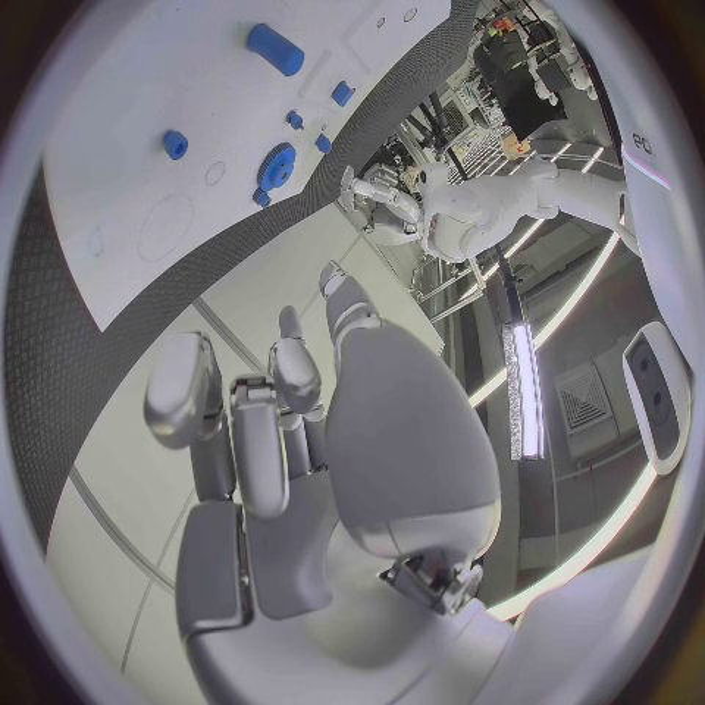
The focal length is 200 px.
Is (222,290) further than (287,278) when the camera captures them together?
No

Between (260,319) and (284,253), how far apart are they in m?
0.36

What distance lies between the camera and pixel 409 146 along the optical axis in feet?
3.14

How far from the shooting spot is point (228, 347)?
35.58 inches

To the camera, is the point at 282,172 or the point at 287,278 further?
the point at 287,278

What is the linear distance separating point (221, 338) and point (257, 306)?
247mm

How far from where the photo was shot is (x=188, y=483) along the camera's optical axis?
2.905 feet

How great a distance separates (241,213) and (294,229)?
1.00 metres

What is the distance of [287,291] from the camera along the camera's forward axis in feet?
3.72

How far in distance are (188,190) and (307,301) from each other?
1.11 meters

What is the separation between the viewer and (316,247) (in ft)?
4.10

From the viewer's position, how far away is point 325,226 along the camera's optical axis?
128.0 cm

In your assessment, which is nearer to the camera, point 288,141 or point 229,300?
point 288,141

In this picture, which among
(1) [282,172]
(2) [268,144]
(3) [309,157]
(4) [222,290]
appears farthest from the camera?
(4) [222,290]

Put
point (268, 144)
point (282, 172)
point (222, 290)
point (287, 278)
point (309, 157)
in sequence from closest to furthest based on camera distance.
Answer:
1. point (268, 144)
2. point (282, 172)
3. point (309, 157)
4. point (222, 290)
5. point (287, 278)

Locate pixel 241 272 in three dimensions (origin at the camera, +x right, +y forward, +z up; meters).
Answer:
(-0.564, 0.949, 0.349)

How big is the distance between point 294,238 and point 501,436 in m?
2.62

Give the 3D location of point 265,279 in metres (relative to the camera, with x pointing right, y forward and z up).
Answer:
(-0.462, 1.043, 0.334)

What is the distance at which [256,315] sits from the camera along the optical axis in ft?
3.32

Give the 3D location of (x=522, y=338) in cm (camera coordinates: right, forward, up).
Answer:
(61.0, 53.1, 4.1)

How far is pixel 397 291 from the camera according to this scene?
1.47 m

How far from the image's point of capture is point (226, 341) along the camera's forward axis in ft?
2.94

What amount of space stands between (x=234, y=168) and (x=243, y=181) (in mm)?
33
